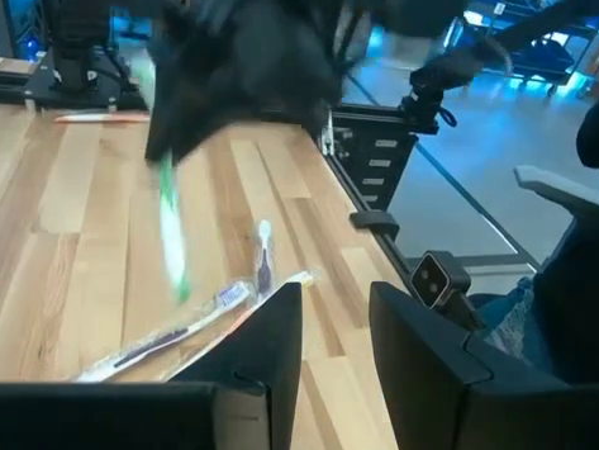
(1) 8.9 inches — is the point at <8, 303> closer than that to the camera?
Solution: Nope.
(2) What distance is the point at <20, 259> from the camera at (inches)?
Solution: The point at <20, 259> sits about 14.2 inches away.
(3) Which of these is closer to the viewer: the point at <497, 233> or the point at <372, 415>?
Solution: The point at <372, 415> is closer.
(4) The point at <509, 252> is how far from the camera (inches)?
Solution: The depth is 82.1 inches.
(5) How far is the point at <329, 183> from where the picture was taken (inches)?
Solution: Around 22.7 inches.
(6) i need the depth for the point at <219, 328>
In inches, please.
Solution: Estimated at 13.5 inches.
